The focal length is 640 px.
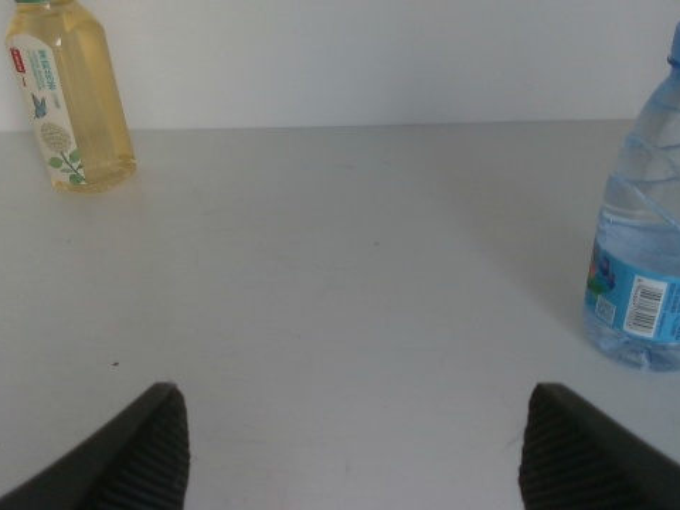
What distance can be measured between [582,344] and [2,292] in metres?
0.36

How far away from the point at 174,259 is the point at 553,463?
368 mm

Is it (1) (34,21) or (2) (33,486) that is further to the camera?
(1) (34,21)

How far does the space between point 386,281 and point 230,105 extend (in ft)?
0.99

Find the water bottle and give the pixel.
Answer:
[663,213]

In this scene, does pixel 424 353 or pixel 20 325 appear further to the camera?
pixel 20 325

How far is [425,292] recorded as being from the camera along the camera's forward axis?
1.305 feet

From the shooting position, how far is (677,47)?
26.7cm

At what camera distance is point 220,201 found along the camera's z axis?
50.8 centimetres

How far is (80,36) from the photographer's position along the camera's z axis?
1.548ft

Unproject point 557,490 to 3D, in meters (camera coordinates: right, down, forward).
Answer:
(0.035, 0.037, 0.103)

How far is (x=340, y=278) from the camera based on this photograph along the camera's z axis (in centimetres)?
41.4

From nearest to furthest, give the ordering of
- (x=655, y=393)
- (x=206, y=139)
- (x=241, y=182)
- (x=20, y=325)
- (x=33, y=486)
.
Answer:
(x=33, y=486)
(x=655, y=393)
(x=20, y=325)
(x=241, y=182)
(x=206, y=139)

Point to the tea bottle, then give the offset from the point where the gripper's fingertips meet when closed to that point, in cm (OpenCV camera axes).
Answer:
(70, 99), offset (-20.9, -15.0, 36.7)

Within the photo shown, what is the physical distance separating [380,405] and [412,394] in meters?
0.02

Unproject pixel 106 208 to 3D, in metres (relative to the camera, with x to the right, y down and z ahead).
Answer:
(-0.185, -0.037, 0.505)

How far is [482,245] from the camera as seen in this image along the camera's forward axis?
439 mm

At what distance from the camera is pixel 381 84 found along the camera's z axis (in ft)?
1.97

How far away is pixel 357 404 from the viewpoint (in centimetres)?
32.4
